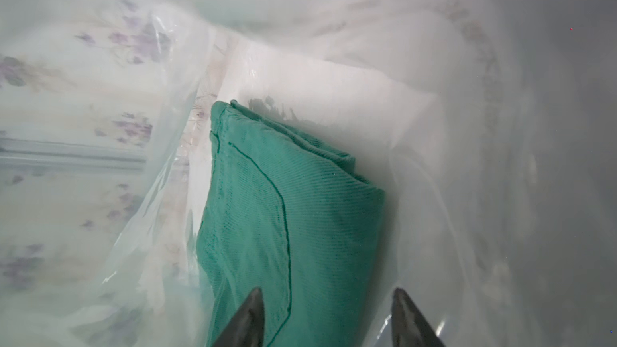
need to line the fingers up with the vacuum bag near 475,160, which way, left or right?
I'd say right.

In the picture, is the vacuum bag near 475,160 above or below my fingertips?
In the picture, the vacuum bag near 475,160 is above the fingertips.

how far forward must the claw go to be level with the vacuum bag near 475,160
Around 27 millimeters forward.

